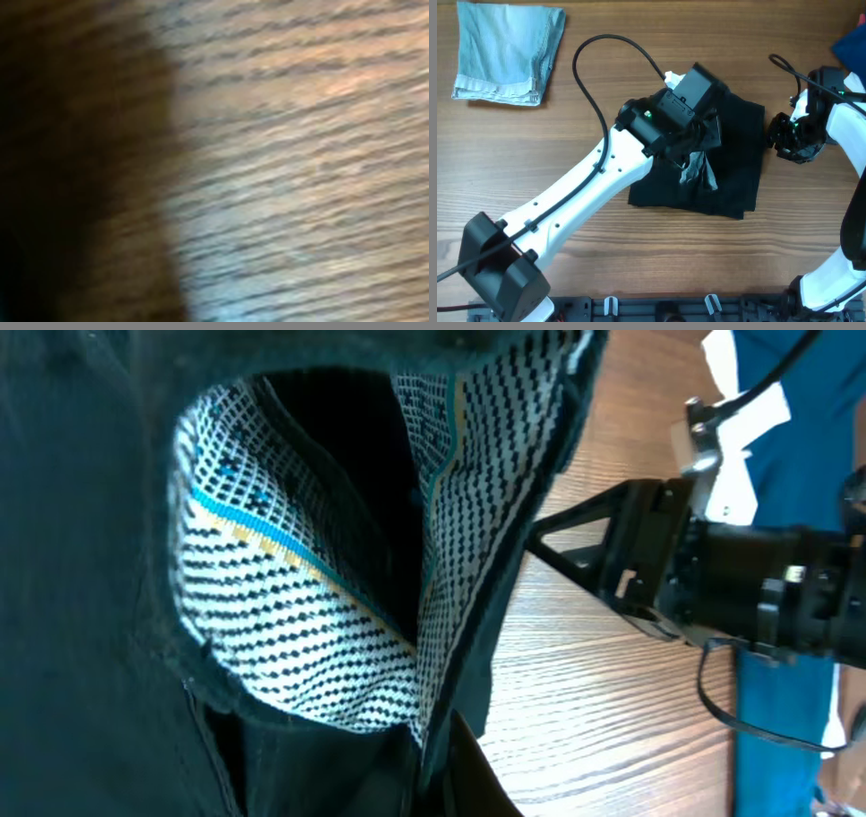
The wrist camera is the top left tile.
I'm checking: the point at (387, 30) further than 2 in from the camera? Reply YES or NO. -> YES
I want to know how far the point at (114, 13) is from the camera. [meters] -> Somewhere near 0.101 m.
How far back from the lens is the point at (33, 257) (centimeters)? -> The point at (33, 257) sits about 11.9 cm away.
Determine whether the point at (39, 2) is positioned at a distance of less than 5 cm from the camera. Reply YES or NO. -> NO
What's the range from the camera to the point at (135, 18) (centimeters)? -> Roughly 10.0 cm from the viewpoint.
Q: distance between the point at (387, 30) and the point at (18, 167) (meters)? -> approx 0.061 m
